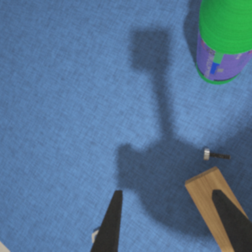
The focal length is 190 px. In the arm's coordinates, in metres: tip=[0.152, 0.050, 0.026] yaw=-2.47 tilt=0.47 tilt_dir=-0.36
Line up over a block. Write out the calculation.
Block: pixel (205, 205)
Where the gripper would land: (176, 171)
Error right in the picture: about 0.032 m
Error up in the picture: about -0.033 m
Picture right, in the arm's axes = (cos(yaw), sin(yaw)) = (cos(-2.47), sin(-2.47)) = (-0.783, -0.622)
Picture up, in the arm's axes = (-sin(yaw), cos(yaw)) = (0.622, -0.783)
Move = error right * picture right + error up * picture up = 0.032 * (-0.783, -0.622) + (-0.033) * (0.622, -0.783) = (-0.046, 0.006) m
New position = tip + move = (0.152, 0.050) + (-0.046, 0.006) = (0.106, 0.056) m
Length of the move = sqrt((-0.046)^2 + 0.006^2) = 0.046 m
Already lined up (within 0.02 m)? 0.046 >= 0.02, so no
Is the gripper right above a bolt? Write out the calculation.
Bolt: pixel (214, 155)
Where the gripper would land: (176, 171)
Error right in the picture: about 0.044 m
Error up in the picture: about 0.022 m
Picture right, in the arm's axes = (cos(yaw), sin(yaw)) = (cos(-2.47), sin(-2.47)) = (-0.783, -0.622)
Picture up, in the arm's axes = (-sin(yaw), cos(yaw)) = (0.622, -0.783)
Move = error right * picture right + error up * picture up = 0.044 * (-0.783, -0.622) + 0.022 * (0.622, -0.783) = (-0.021, -0.045) m
New position = tip + move = (0.152, 0.050) + (-0.021, -0.045) = (0.131, 0.005) m
Length of the move = sqrt((-0.021)^2 + (-0.045)^2) = 0.050 m
Lined up (within 0.02 m)? 0.050 >= 0.02, so no
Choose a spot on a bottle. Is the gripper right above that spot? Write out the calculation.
Bottle: pixel (232, 35)
Where the gripper would land: (176, 171)
Error right in the picture: about 0.048 m
Error up in the picture: about 0.112 m
Picture right, in the arm's axes = (cos(yaw), sin(yaw)) = (cos(-2.47), sin(-2.47)) = (-0.783, -0.622)
Picture up, in the arm's axes = (-sin(yaw), cos(yaw)) = (0.622, -0.783)
Move = error right * picture right + error up * picture up = 0.048 * (-0.783, -0.622) + 0.112 * (0.622, -0.783) = (0.032, -0.118) m
New position = tip + move = (0.152, 0.050) + (0.032, -0.118) = (0.184, -0.068) m
Length of the move = sqrt(0.032^2 + (-0.118)^2) = 0.122 m
Lined up (within 0.02 m)? 0.122 >= 0.02, so no
